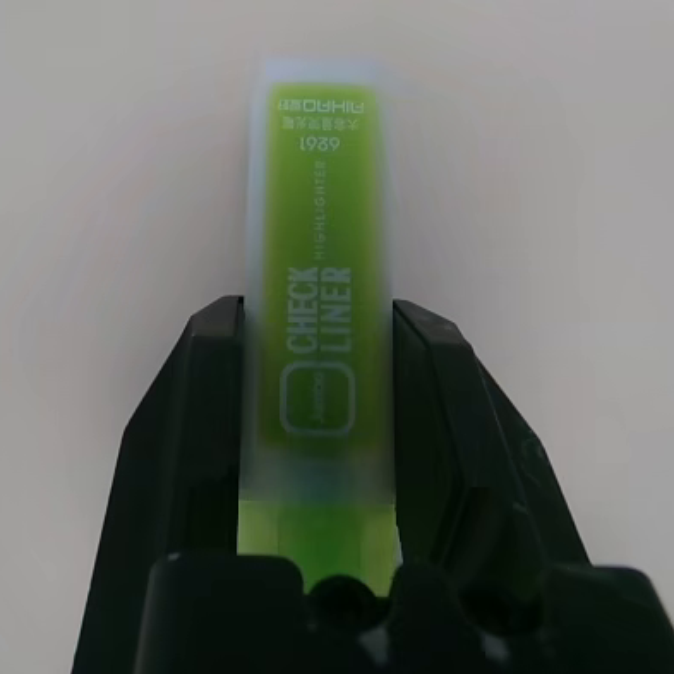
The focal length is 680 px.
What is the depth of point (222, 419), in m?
0.083
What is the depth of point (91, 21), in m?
0.174
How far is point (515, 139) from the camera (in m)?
0.148
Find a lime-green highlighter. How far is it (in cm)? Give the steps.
Pixel: (318, 508)
Opposite edges: (246, 327), (390, 327)
Apparent span = 390 − 246 = 144 px
Actual span ≈ 2.2 cm
Distance = focal length × actual span ÷ apparent span = 680 × 2.2 ÷ 144 = 10.4 cm
